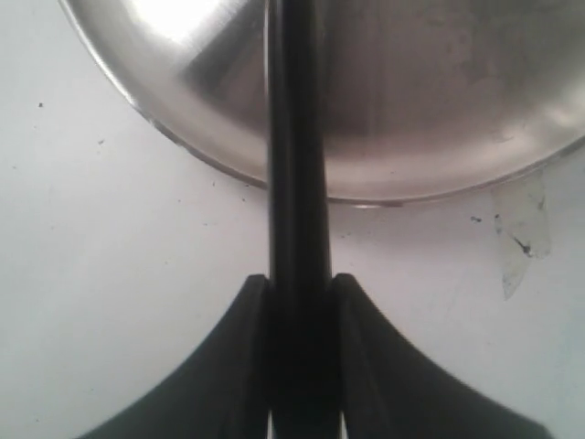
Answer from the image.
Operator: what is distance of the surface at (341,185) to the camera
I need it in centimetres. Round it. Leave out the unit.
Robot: 18
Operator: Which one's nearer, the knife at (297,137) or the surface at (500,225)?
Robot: knife at (297,137)
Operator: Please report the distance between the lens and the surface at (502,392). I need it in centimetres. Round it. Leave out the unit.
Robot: 19
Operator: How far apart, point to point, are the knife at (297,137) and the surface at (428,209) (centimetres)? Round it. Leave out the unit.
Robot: 10
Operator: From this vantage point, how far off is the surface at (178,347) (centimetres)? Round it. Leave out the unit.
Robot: 20
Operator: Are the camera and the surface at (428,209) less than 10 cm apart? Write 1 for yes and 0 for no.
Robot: 0
